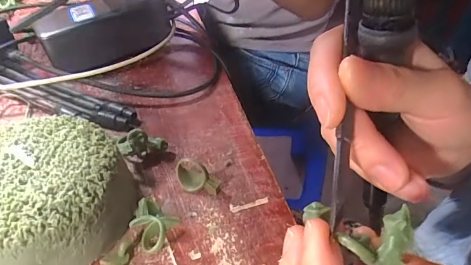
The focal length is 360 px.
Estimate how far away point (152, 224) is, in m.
0.217
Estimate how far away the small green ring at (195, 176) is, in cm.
25.8
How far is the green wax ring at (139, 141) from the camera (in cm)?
27.7
